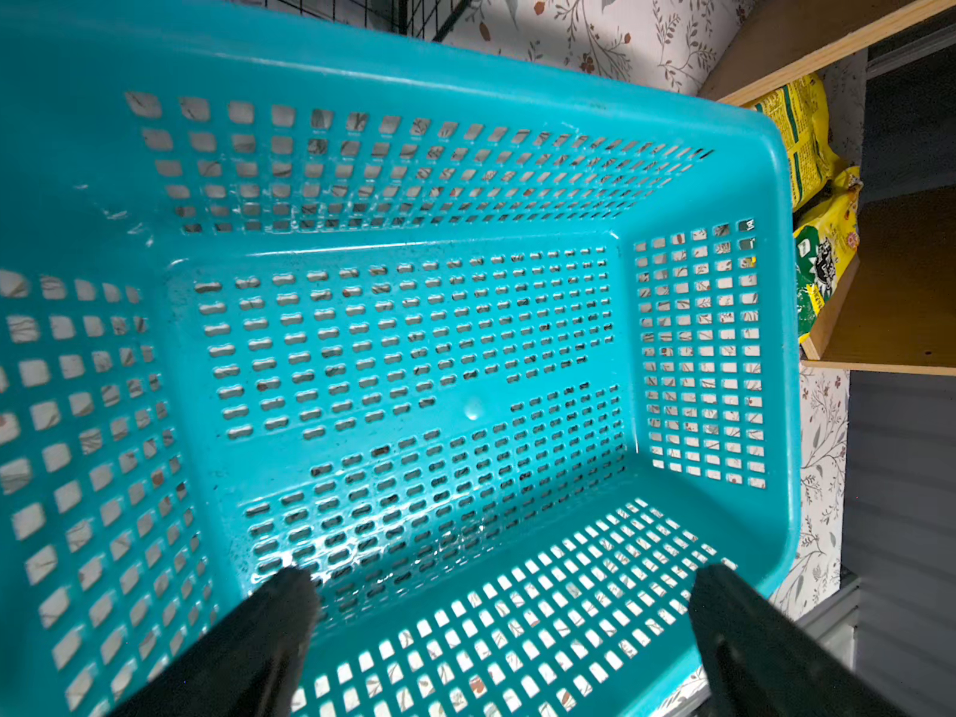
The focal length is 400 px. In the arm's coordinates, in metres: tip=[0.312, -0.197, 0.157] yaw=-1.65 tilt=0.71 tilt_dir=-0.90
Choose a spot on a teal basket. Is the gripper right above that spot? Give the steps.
Teal basket: pixel (364, 305)
Going straight down, the gripper lands at: (357, 454)
Error right in the picture ≈ 0.004 m
Error up in the picture ≈ 0.075 m
Picture right, in the arm's axes = (cos(yaw), sin(yaw)) = (cos(-1.65), sin(-1.65)) = (-0.079, -0.997)
Picture up, in the arm's axes = (-sin(yaw), cos(yaw)) = (0.997, -0.079)
Move = error right × picture right + error up × picture up = 0.004 × (-0.079, -0.997) + 0.075 × (0.997, -0.079) = (0.074, -0.010) m
Target = tip + move = (0.312, -0.197) + (0.074, -0.010) = (0.386, -0.207) m
Length of the move = √(0.074² + (-0.010)²) = 0.075 m
Lined up (within 0.02 m)? 0.075 ≥ 0.02, so no
